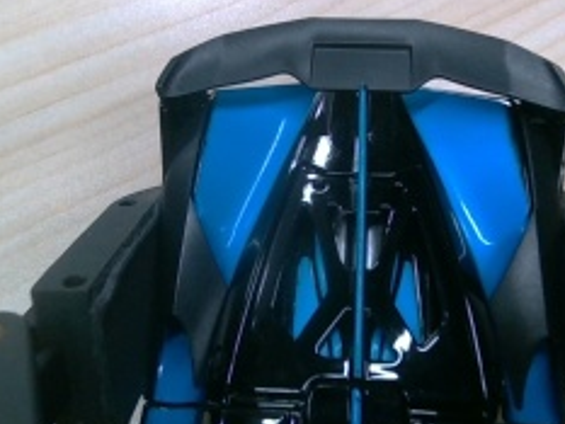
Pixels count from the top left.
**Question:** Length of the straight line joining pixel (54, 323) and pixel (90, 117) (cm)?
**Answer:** approximately 7.2 cm

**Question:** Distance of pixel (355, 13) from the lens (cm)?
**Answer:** approximately 13.9 cm

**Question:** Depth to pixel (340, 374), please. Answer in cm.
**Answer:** approximately 7.5 cm

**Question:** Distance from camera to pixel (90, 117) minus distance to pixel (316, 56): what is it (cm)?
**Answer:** approximately 4.5 cm

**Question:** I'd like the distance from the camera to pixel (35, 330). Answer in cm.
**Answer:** approximately 6.6 cm

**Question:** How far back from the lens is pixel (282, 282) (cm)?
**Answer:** approximately 7.8 cm

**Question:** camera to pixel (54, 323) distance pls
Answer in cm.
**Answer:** approximately 6.5 cm

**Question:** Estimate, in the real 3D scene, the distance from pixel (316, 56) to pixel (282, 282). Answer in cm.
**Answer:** approximately 3.5 cm

